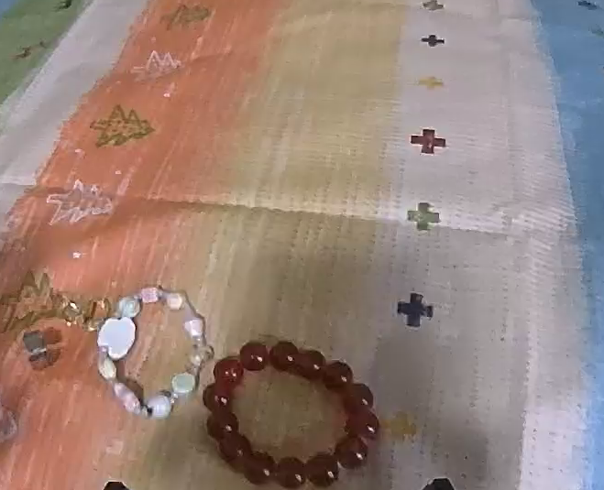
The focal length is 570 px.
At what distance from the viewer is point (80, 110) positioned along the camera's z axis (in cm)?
36.2

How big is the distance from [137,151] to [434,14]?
0.815ft

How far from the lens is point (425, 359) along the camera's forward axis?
236 mm

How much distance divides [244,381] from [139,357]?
0.05 m

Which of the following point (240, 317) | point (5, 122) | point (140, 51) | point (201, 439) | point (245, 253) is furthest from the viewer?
point (140, 51)

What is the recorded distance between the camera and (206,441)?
0.722 ft

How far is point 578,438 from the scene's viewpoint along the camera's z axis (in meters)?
0.21

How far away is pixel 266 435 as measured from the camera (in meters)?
0.22

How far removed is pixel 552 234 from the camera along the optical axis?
10.74 inches

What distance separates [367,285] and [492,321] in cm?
6.0

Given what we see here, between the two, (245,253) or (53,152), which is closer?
(245,253)

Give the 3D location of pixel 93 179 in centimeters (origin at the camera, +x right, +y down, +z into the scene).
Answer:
(-12.2, -4.2, 31.8)

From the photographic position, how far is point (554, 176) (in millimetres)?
299

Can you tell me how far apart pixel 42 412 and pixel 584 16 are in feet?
1.62

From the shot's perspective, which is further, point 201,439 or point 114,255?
point 114,255

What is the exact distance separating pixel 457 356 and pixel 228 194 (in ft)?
0.48

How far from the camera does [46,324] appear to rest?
0.843 ft

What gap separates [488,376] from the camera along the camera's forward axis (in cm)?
22.8

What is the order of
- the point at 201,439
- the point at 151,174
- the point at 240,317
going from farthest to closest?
the point at 151,174 → the point at 240,317 → the point at 201,439

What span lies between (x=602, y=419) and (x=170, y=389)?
192 millimetres

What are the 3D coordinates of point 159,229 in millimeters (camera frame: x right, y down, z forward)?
(-74, -10, 291)

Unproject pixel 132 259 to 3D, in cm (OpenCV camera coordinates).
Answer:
(-8.6, 0.6, 28.0)
